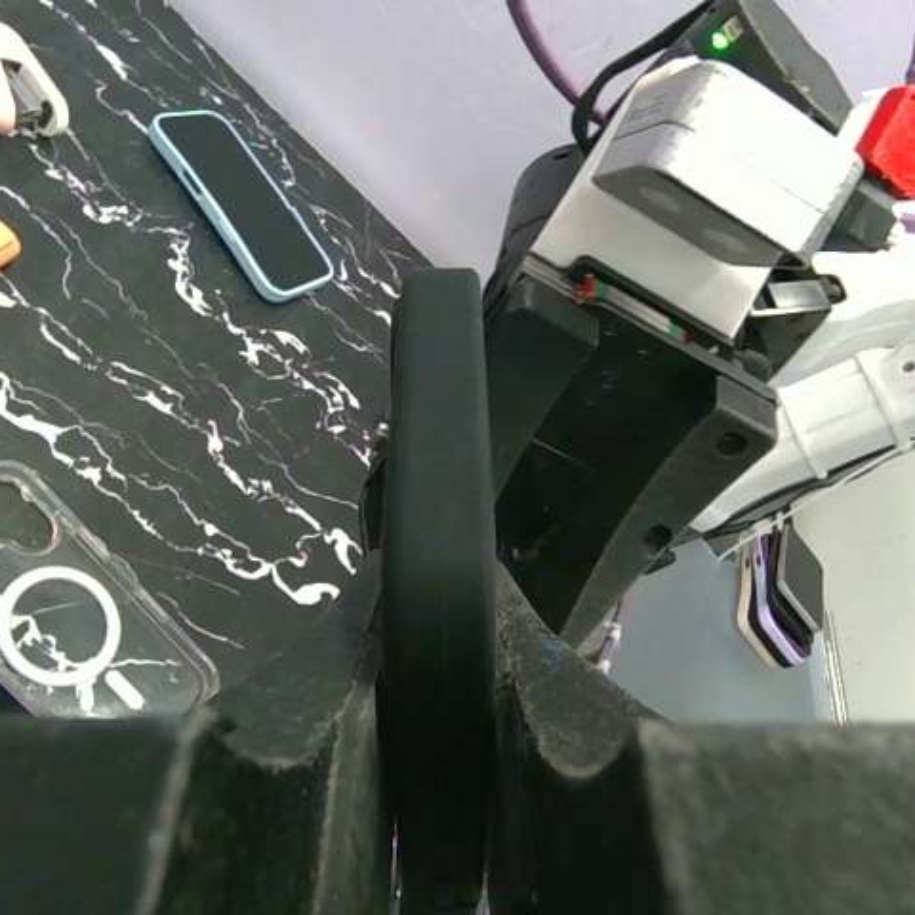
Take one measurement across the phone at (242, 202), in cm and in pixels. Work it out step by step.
Physical span: about 15.6 cm
Opposite edges: (178, 112), (306, 292)
Span in the image = sqrt((306 - 178)^2 + (292 - 112)^2) = 221 px
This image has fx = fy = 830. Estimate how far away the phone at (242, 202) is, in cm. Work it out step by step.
Depth = focal length * physical span / span in the image = 830 * 15.6 / 221 = 58.6 cm
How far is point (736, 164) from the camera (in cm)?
16.2
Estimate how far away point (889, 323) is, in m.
0.351
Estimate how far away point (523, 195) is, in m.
0.291
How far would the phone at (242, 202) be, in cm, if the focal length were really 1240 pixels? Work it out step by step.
Depth = focal length * physical span / span in the image = 1240 * 15.6 / 221 = 87.5 cm
